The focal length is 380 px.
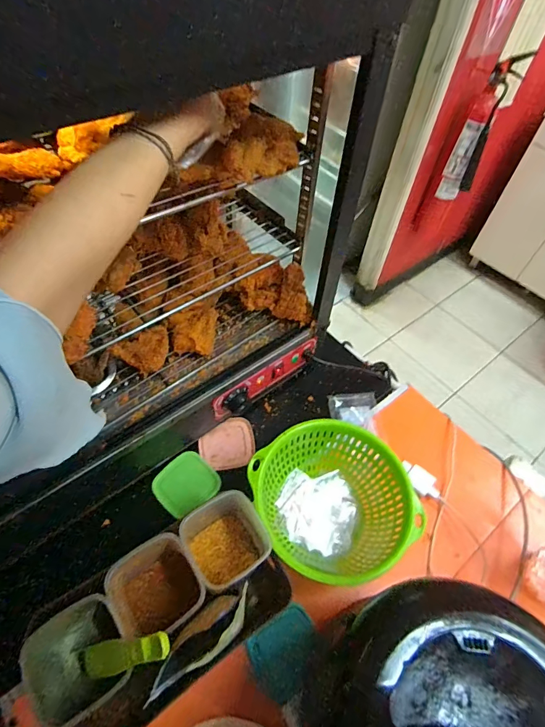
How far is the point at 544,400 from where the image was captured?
5.411 ft

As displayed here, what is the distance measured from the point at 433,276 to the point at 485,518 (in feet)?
5.496

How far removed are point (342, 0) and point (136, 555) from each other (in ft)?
1.949

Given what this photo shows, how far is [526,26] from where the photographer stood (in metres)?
1.285

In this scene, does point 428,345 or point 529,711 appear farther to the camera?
point 428,345

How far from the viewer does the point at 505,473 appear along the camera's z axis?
2.263 ft

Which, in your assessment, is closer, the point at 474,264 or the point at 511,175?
the point at 511,175

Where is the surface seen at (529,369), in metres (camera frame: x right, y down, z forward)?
(1.222, 0.028, 1.827)

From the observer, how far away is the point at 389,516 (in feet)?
1.904

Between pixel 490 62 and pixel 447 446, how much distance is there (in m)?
1.322

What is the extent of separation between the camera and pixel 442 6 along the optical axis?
1.127 meters

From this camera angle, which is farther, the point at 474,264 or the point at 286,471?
the point at 474,264

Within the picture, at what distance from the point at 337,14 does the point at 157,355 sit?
1.493ft

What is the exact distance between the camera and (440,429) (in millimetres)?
731

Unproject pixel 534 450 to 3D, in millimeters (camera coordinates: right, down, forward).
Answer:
(1092, 364, 1598)

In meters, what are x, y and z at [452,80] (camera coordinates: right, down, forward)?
(0.575, -0.908, 1.231)

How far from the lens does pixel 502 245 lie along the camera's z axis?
6.369 ft

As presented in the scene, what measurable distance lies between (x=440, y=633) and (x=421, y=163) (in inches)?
60.21

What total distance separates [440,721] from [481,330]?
188.7 centimetres

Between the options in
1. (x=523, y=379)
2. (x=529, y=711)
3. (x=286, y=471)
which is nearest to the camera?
(x=529, y=711)

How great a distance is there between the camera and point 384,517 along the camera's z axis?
1.935 ft

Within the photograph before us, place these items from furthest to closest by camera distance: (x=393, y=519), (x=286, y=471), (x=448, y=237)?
(x=448, y=237) > (x=286, y=471) > (x=393, y=519)

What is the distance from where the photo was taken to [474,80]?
1271mm
